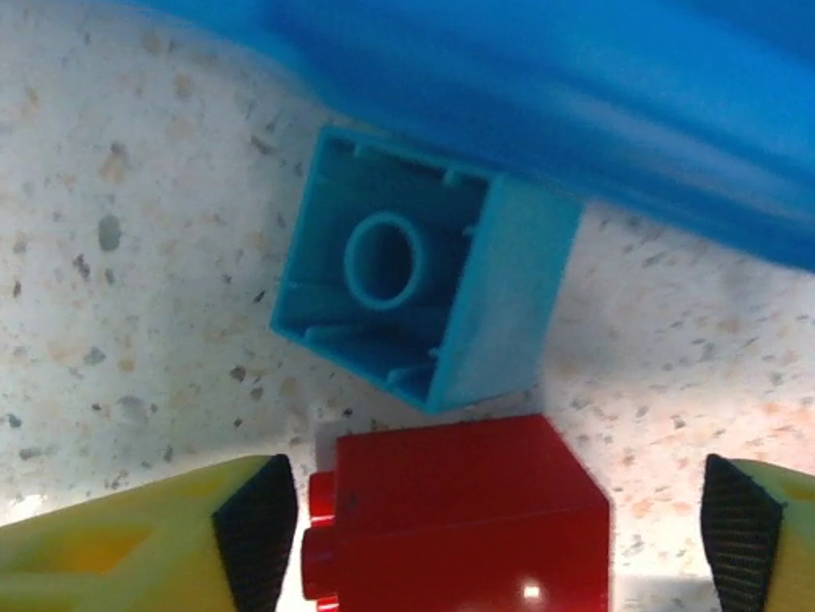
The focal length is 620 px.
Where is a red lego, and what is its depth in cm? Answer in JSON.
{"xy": [463, 532], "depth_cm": 8.0}
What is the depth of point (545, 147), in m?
0.062
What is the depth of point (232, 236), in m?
0.098
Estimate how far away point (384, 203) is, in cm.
9.5
